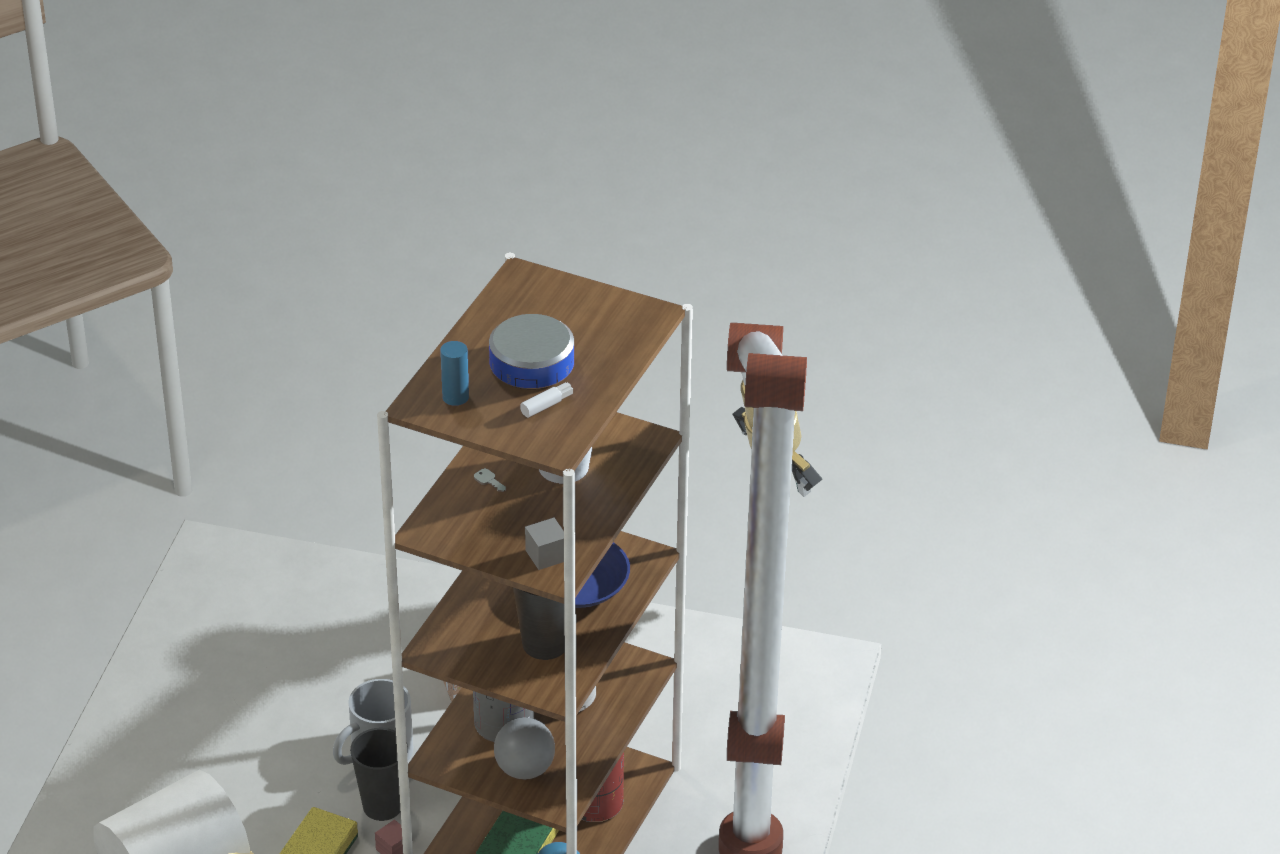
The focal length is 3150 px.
**Question:** I'd like the distance from the camera to the key at (488, 479). A rough figure will do.
**Answer:** 3.3 meters.

**Question:** I'd like the distance from the camera to the cylinder at (454, 373). A rough figure will do.
**Answer:** 3.1 meters.

**Question:** I'd like the distance from the camera to point (567, 680). A rough figure will do.
**Answer:** 3.2 meters.

**Question:** I'd like the distance from the camera to the ball at (524, 748). A rough figure will do.
**Answer:** 3.4 meters.

**Question:** I'd like the distance from the camera to point (205, 674). A rough figure will do.
**Answer:** 3.8 meters.

